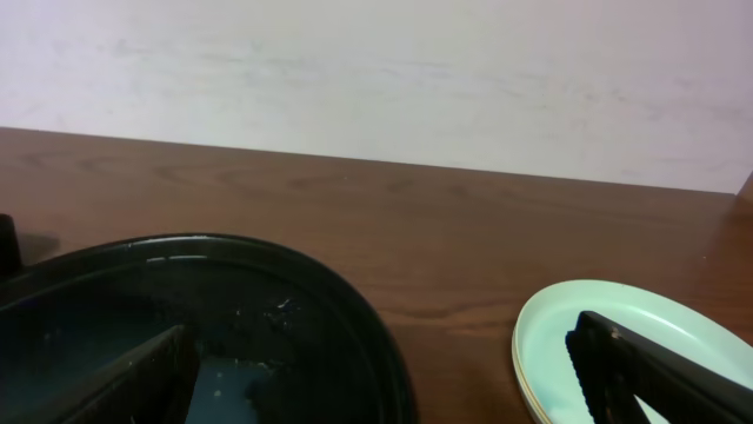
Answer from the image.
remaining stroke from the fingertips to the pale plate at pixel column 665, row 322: 17.7 cm.
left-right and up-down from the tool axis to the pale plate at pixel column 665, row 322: Right by 24.2 cm / down by 14.4 cm.
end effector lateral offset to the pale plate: Right by 24.2 cm.
